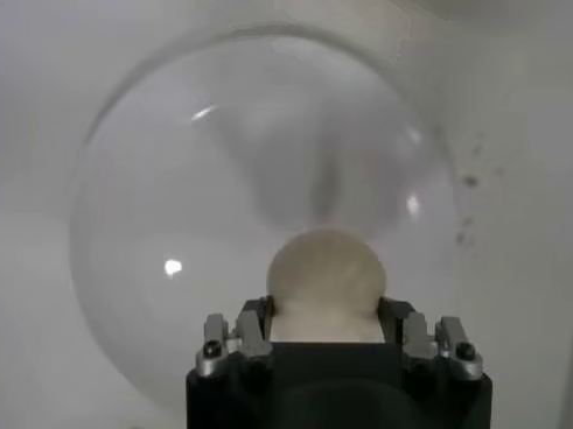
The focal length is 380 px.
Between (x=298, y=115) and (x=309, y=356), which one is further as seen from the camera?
(x=298, y=115)

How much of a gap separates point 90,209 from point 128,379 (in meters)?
0.140

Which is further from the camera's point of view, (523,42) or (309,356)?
(523,42)

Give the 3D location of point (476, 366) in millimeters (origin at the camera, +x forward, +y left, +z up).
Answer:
(144, -74, -59)

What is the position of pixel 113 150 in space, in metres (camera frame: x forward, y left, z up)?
(0.283, 0.124, 0.046)

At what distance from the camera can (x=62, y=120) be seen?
0.969ft

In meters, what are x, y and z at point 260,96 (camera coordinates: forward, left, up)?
(0.297, 0.019, 0.091)

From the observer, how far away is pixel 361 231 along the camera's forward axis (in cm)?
31.9

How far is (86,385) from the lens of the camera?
1.020 ft

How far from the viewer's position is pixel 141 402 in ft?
1.039

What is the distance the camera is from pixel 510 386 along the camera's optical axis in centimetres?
35.2

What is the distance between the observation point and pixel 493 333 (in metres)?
0.346

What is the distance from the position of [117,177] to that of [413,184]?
233mm

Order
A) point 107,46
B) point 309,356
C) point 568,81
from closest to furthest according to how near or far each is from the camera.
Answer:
point 309,356, point 107,46, point 568,81

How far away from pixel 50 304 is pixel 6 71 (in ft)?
0.578

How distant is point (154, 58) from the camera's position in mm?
298

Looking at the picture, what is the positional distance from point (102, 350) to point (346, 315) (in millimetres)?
208

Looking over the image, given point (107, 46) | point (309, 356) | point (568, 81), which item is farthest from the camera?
point (568, 81)

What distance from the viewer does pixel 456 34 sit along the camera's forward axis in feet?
1.052

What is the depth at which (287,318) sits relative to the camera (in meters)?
0.222

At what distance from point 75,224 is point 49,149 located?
2.42 inches

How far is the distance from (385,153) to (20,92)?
0.281 m
